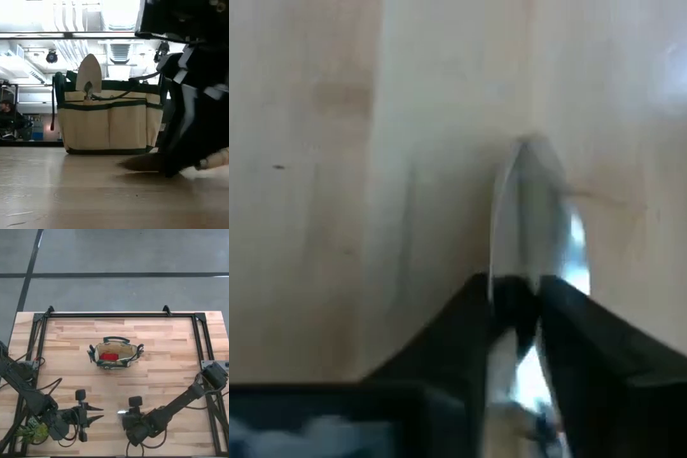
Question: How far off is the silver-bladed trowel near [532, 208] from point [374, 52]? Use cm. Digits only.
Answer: 5.8

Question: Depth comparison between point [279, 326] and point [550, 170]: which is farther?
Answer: point [550, 170]

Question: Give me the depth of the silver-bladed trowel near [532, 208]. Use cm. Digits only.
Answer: 10.4

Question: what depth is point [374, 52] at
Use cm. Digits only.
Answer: 11.0

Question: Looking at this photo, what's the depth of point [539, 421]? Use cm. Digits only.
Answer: 9.9

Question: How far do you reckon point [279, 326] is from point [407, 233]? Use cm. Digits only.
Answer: 3.6

